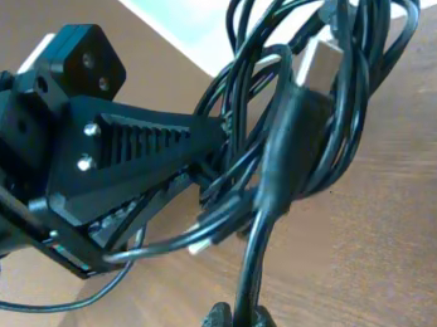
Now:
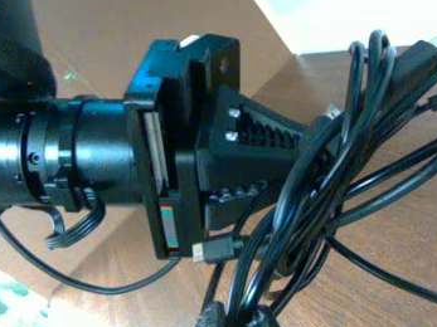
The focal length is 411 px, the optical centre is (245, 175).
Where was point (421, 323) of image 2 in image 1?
[367, 301]
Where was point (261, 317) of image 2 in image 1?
on the gripper
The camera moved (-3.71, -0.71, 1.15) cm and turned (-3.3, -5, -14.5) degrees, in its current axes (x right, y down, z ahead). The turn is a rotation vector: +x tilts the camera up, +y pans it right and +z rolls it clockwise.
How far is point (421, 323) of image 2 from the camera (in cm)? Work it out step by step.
Same point in image 1: (367, 301)
Lens distortion: small
Corrected for the turn = (367, 301) rotated by (3.3, 5, 14.5) degrees = (371, 310)
Shift in x = 371 - 421 = -50 px
Pixels from centre = 371 - 245 = 126 px
Depth = (focal length × move right - pixels from centre × move ahead) / shift = (411 × (-3.71) - 126 × 1.15) / (-50) = (-1524.81 - 144.9) / (-50) = -1669.71 / (-50) = 33.4 cm
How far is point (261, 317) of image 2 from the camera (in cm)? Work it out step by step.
Same point in image 1: it moves with the camera, so can't triangulate
Estimated depth ≈ 8.3 cm
